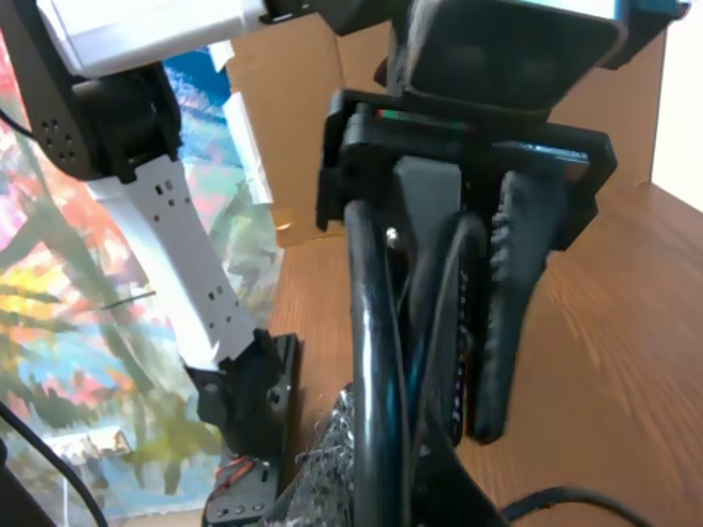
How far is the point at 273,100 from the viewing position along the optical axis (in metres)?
0.938

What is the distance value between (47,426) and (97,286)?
550 mm

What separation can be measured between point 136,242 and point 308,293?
499mm

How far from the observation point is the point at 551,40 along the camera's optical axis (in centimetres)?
10.9

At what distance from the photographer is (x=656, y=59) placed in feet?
2.883

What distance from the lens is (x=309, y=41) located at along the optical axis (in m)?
0.880

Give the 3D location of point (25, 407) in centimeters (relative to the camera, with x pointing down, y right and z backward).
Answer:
(40.4, -91.1, -136.0)

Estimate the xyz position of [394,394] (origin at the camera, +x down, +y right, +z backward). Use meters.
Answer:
(0.018, 0.006, -0.066)

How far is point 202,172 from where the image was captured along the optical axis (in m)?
1.023

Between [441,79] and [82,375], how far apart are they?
1436mm

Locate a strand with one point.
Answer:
(425,315)

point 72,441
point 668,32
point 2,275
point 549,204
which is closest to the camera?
point 549,204

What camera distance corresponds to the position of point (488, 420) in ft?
0.412

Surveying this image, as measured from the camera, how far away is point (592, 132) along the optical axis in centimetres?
16.1

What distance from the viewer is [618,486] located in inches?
17.53

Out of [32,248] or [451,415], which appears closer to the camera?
[451,415]

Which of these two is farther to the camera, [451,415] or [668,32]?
[668,32]

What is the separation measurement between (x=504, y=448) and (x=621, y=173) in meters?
0.749
